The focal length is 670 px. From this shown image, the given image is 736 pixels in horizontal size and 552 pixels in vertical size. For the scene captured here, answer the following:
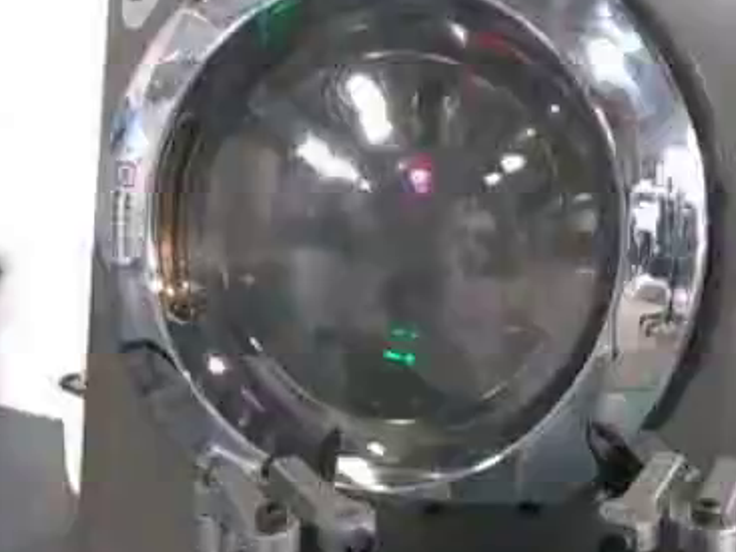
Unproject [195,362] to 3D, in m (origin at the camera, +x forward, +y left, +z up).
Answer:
(0.698, 0.174, -0.088)

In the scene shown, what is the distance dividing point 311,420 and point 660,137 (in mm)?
439

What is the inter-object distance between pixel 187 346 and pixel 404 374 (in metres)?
0.22

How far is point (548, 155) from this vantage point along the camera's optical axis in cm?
63.0

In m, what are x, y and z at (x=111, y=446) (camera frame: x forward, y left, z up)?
(0.777, 0.286, -0.192)

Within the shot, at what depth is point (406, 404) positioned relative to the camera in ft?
2.24

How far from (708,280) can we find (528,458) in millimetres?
232

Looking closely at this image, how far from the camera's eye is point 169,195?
70.8cm

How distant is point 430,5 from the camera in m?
0.62

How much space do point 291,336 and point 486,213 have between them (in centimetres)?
24.3

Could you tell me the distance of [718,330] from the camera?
585mm

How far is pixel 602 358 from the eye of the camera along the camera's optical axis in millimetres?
580

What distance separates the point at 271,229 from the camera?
0.72 meters

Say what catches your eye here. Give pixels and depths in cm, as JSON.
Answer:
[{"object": "door", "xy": [394, 205], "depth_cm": 68.0}]

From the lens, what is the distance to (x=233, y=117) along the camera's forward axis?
0.71 m
